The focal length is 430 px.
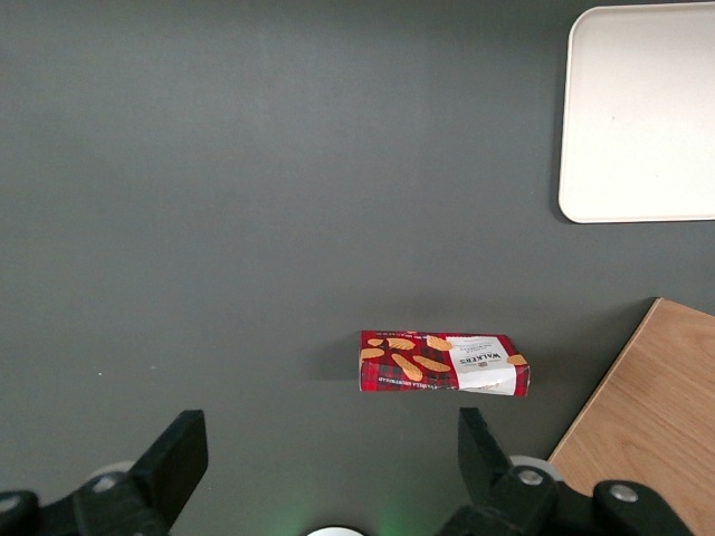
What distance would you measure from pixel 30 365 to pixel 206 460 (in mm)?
676

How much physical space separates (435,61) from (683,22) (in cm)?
30.6

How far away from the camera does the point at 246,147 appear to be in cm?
57.9

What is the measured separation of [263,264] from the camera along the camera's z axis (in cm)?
61.4

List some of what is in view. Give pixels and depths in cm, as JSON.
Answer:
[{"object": "red cookie box", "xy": [444, 363], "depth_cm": 56.5}, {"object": "tray", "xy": [644, 112], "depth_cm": 55.9}]

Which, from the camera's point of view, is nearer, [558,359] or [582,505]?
[582,505]

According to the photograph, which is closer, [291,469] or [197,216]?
[197,216]

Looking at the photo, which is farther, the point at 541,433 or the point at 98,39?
the point at 541,433

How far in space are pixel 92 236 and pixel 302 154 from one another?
32.1 centimetres

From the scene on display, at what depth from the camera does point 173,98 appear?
56.7cm

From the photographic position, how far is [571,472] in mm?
603

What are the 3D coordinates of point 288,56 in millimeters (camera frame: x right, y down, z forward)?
(-93, -279, 554)

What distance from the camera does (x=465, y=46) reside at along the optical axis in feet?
1.796

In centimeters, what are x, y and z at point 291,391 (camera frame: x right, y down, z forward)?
(-10.6, 17.8, 65.6)

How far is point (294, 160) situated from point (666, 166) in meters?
0.496

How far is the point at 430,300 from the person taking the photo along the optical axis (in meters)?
0.622

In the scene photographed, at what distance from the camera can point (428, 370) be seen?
21.62 inches

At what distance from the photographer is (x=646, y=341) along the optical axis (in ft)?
1.939
